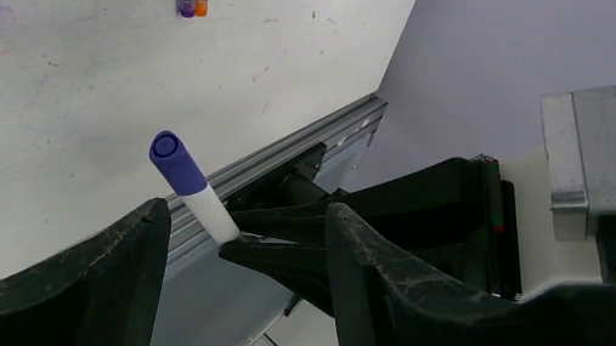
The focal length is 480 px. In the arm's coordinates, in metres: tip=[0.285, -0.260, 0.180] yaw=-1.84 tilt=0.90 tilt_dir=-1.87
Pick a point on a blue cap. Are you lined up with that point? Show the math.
Blue cap: pixel (170, 158)
Where the gripper would land if it went straight down: (167, 156)
Error right in the picture ≈ 0.000 m
Error up in the picture ≈ 0.000 m
Picture right, in the arm's axes = (cos(yaw), sin(yaw)) = (cos(-1.84), sin(-1.84)) = (-0.266, -0.964)
Picture up, in the arm's axes = (-sin(yaw), cos(yaw)) = (0.964, -0.266)
Move = error right × picture right + error up × picture up = 0.000 × (-0.266, -0.964) + 0.000 × (0.964, -0.266) = (0.000, 0.000) m
Target = tip + move = (0.285, -0.260) + (0.000, 0.000) = (0.285, -0.260) m
Length of the move = √(0.000² + 0.000²) = 0.000 m
Lined up (within 0.02 m)? 0.000 < 0.02, so yes
